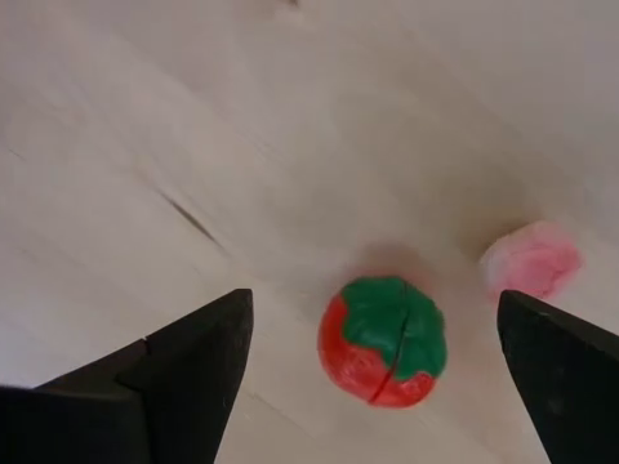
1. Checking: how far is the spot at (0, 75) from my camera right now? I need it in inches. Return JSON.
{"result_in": 6.6}
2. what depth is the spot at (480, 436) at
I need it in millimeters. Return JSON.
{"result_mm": 152}
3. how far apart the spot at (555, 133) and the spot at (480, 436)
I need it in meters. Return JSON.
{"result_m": 0.112}
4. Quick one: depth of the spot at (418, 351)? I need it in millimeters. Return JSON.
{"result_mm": 127}
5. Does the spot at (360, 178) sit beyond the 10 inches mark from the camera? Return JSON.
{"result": false}
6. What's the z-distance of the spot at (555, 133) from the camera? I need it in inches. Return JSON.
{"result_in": 4.8}
